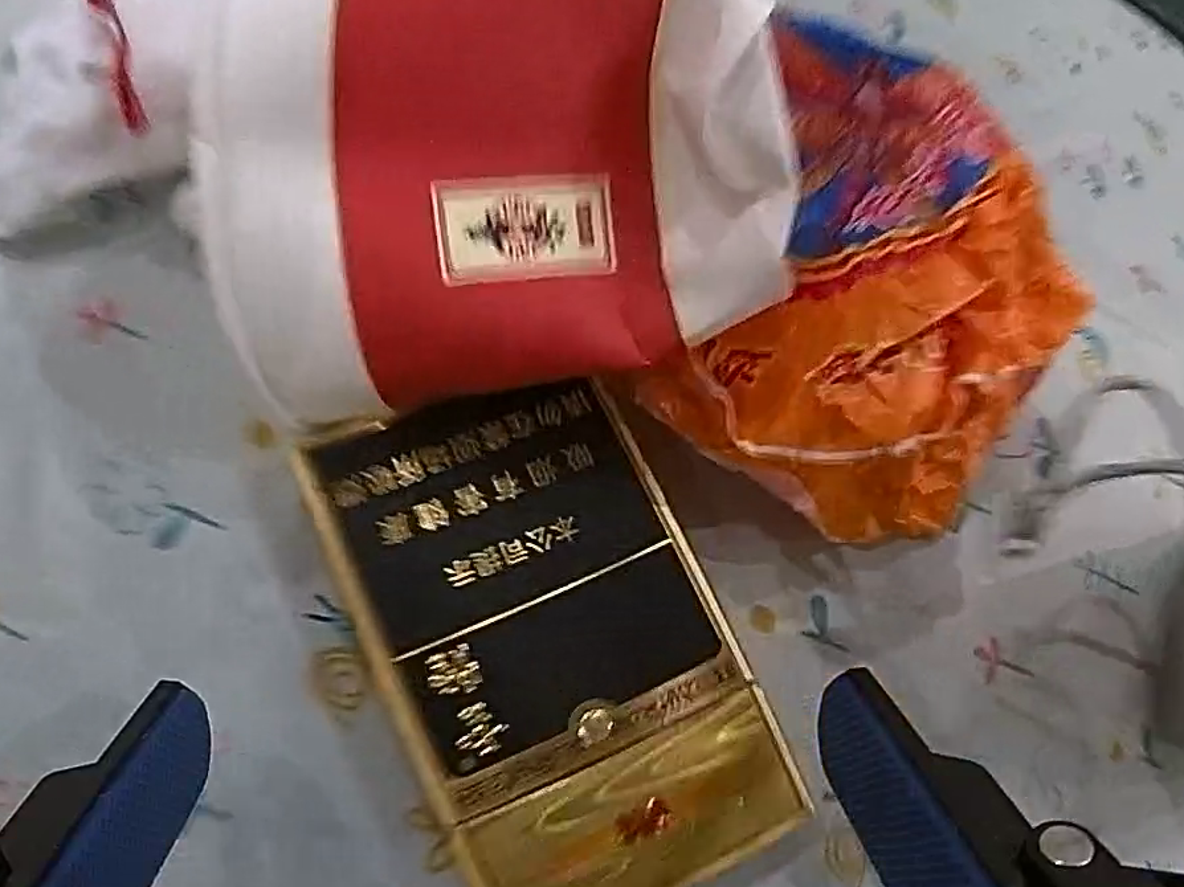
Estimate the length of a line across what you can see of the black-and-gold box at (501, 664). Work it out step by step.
Actual span ≈ 5.4 cm
Endpoints: (394, 716), (700, 569)
Span in the image = √((700 - 394)² + (716 - 569)²) = 339 px
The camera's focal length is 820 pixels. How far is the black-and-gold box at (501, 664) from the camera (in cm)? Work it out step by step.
Depth = focal length × actual span / span in the image = 820 × 5.4 / 339 = 13.1 cm
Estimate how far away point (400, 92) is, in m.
0.10
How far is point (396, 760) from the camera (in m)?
0.13
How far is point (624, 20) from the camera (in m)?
0.11
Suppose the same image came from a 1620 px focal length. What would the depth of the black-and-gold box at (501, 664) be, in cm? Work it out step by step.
Depth = focal length × actual span / span in the image = 1620 × 5.4 / 339 = 25.8 cm
